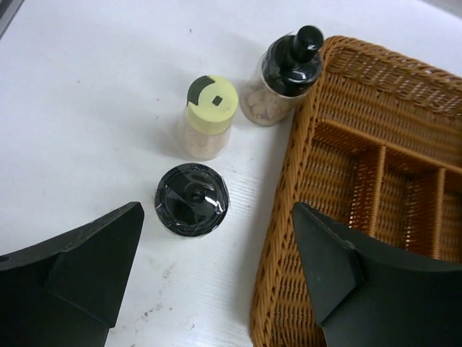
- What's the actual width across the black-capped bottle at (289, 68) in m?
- 0.059 m.
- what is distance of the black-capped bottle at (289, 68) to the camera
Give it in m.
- 0.270 m.
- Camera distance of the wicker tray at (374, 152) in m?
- 0.341 m.
